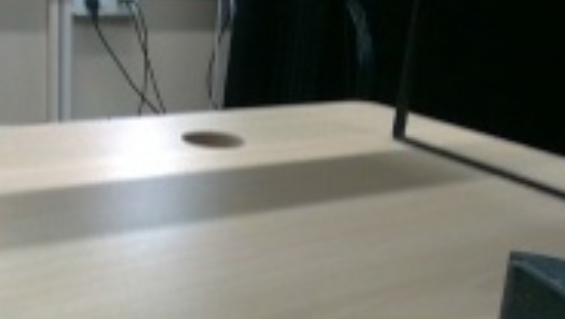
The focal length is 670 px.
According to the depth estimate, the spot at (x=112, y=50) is 1.52 m from the camera.
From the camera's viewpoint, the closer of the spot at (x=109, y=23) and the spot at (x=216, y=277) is the spot at (x=216, y=277).
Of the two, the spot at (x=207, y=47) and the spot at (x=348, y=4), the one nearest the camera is the spot at (x=348, y=4).
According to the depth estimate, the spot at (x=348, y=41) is 1.39 m from the camera.
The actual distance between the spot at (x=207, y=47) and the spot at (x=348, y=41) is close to 0.43 m.
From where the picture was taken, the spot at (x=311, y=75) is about 1.39 m away.
